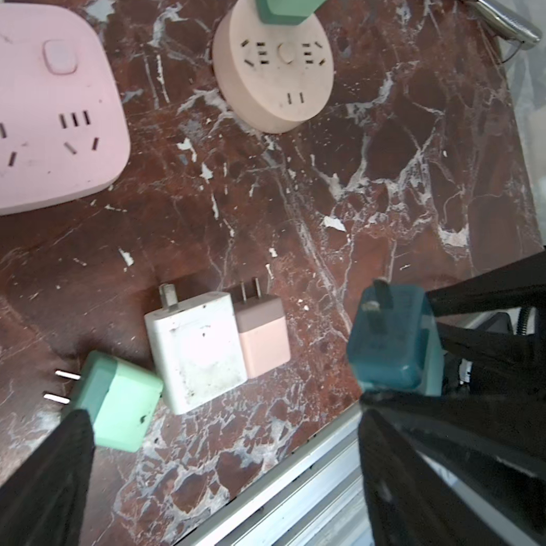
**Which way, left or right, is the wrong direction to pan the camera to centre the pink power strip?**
right

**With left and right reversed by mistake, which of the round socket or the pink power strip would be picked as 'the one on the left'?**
the round socket

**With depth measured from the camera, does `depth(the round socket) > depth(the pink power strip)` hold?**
yes

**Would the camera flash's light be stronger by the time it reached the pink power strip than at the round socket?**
yes

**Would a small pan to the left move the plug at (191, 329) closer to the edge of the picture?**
no

